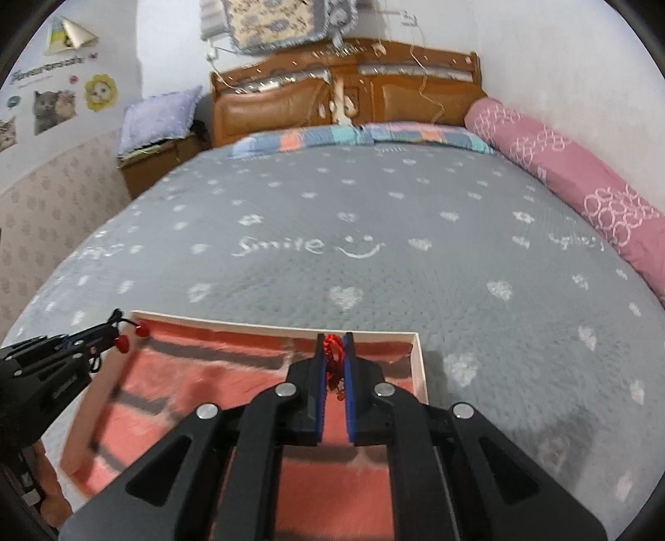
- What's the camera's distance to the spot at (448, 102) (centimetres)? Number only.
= 115.9
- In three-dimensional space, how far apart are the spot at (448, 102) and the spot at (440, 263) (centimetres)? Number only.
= 139.5
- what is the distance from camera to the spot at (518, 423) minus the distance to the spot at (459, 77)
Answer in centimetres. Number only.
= -100.8
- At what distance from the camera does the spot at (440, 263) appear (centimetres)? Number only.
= 34.5
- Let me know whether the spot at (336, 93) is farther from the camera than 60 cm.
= Yes
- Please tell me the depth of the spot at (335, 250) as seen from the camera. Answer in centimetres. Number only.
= 38.8
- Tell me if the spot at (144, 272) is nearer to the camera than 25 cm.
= No
